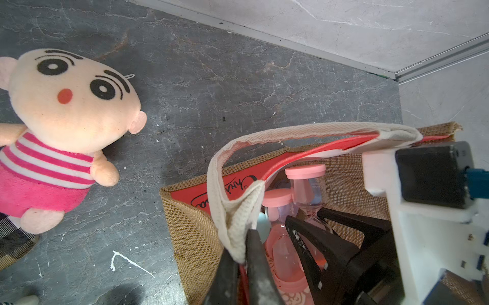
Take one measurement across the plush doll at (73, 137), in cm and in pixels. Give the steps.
Physical size ~ 16.5 cm
Edges: (73, 53), (73, 209)
Apparent size = 209 - 53 = 156 px
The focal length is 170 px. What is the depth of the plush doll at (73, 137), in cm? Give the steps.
Depth = focal length * physical size / apparent size = 170 * 16.5 / 156 = 18.0 cm
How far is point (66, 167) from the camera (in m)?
0.187
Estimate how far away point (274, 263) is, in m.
0.207
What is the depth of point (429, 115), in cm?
52.7
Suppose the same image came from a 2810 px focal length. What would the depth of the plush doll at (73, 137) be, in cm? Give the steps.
Depth = focal length * physical size / apparent size = 2810 * 16.5 / 156 = 297.2 cm
